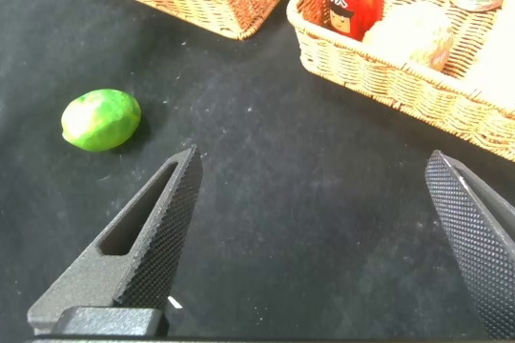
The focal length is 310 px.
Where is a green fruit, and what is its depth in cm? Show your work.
Pixel: (100, 117)
Edges: (101, 90), (101, 151)
Size in pixels = 151 - 90 = 61 px
Actual size ~ 6.7 cm
Depth = focal length * actual size / size in pixels = 310 * 6.7 / 61 = 34.0 cm
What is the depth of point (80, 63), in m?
0.452
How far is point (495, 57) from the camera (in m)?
0.254
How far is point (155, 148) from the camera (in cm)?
36.0
